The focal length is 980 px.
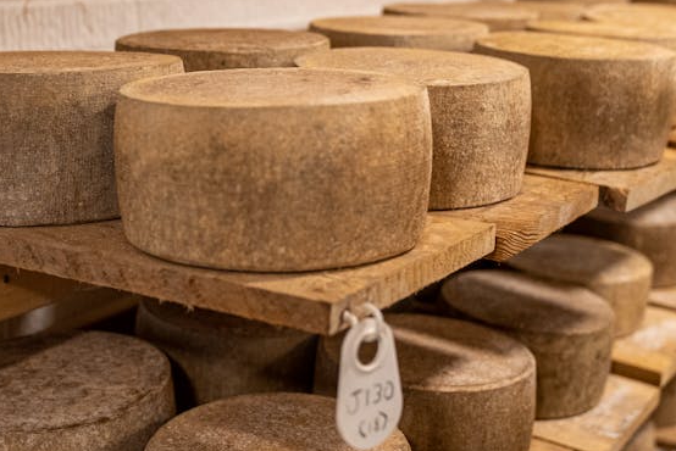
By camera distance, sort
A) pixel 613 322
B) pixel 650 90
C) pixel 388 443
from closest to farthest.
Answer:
1. pixel 388 443
2. pixel 650 90
3. pixel 613 322

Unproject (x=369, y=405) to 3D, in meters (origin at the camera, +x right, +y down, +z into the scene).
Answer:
(0.03, 0.18, 1.00)

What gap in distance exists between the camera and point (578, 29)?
188cm

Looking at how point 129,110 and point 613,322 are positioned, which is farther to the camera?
point 613,322

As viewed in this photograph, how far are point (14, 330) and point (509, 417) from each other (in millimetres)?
968

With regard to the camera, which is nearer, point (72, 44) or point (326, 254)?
point (326, 254)

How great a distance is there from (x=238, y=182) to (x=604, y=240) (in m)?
1.55

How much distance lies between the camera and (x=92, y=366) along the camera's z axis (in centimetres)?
144

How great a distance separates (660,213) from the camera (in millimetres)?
2361

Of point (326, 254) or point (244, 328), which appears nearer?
point (326, 254)

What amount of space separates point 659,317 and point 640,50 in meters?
0.84

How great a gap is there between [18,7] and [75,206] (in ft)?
2.62

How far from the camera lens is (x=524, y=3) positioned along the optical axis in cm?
255

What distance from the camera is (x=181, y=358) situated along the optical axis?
1.57 metres

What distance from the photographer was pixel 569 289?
1950 millimetres

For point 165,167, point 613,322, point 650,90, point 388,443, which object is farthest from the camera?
point 613,322

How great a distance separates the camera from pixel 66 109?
3.79 feet

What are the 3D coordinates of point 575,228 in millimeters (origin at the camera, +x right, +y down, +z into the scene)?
(591, 8, 2432)

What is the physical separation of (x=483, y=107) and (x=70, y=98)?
528 millimetres

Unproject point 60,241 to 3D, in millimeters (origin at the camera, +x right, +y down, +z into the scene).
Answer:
(-321, 19, 1127)

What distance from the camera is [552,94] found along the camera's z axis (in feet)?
5.01

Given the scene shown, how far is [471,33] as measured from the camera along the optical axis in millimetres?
1753

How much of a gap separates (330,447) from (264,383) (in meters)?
0.32
